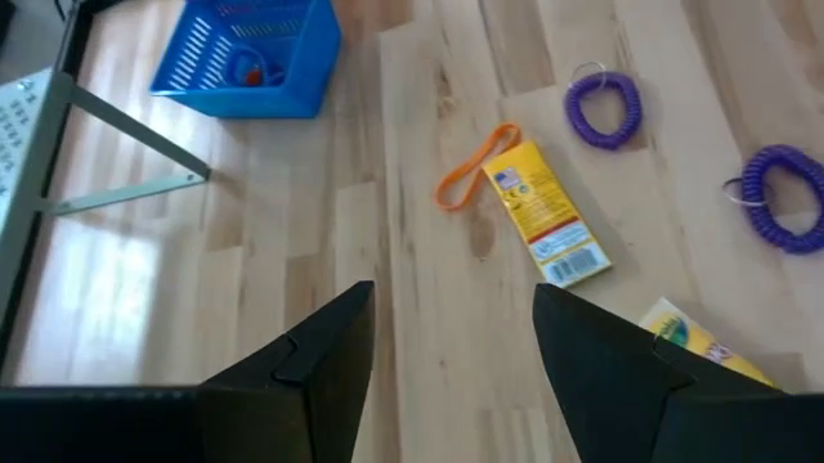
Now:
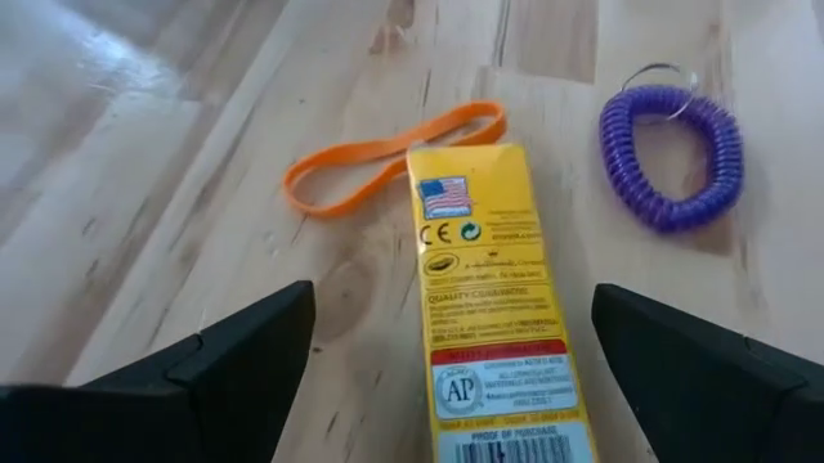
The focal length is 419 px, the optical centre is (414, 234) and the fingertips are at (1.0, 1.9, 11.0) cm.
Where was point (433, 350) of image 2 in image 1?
[527, 239]
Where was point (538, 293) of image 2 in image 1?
[560, 201]
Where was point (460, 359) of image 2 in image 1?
[539, 238]
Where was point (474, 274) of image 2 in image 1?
[531, 205]
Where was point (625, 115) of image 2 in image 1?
[574, 100]
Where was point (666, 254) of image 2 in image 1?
[616, 159]
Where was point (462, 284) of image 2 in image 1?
[528, 210]
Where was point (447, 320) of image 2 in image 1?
[528, 227]
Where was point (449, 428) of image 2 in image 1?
[544, 263]
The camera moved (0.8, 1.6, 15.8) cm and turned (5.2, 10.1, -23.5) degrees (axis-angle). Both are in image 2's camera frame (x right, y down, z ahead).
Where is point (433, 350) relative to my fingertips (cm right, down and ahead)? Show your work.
Match in image 1: (527, 239)
Lens distortion: small
Corrected for the turn = (527, 239) rotated by (-5.2, -10.1, 23.5) degrees = (435, 305)
Parallax in y = 305 - 350 = -45 px
Pixels from centre = 305 - 234 = 71 px
Depth = (focal length * move down - pixels from centre * move ahead) / parallax = (419 * 1.6 - 71 * 15.8) / (-45) = (670.4 - 1121.8) / (-45) = -451.4 / (-45) = 10.0 cm
Right of the camera = (x - centre x) * depth / focal length = (433 - 414) * 10.0 / 419 = 0.5 cm
Down from the camera = (y - centre y) * depth / focal length = (350 - 234) * 10.0 / 419 = 2.8 cm
From the fingertips = (right, down, depth) - fingertips = (0.5, 2.8, 10.0) - (1.0, 1.9, 11.0) = (-0.5, 0.9, -1.0) cm
Would the fingertips close on that exact spot? yes
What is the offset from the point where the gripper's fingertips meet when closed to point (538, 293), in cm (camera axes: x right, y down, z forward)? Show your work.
Match in image 1: (560, 201)
Lens distortion: small
Corrected for the turn = (560, 201) rotated by (-5.2, -10.1, 23.5) degrees = (477, 283)
Parallax in x = 477 - 538 = -61 px
Pixels from centre = 477 - 414 = 63 px
Depth = (focal length * move right - pixels from centre * move ahead) / parallax = (419 * 0.8 - 63 * 15.8) / (-61) = (335.2 - 995.4) / (-61) = -660.2 / (-61) = 10.8 cm
Right of the camera = (x - centre x) * depth / focal length = (538 - 414) * 10.8 / 419 = 3.2 cm
Down from the camera = (y - centre y) * depth / focal length = (293 - 234) * 10.8 / 419 = 1.5 cm
From the fingertips = (right, down, depth) - fingertips = (3.2, 1.5, 10.8) - (1.0, 1.9, 11.0) = (2.2, -0.4, -0.2) cm
Would the fingertips close on that exact spot? maybe
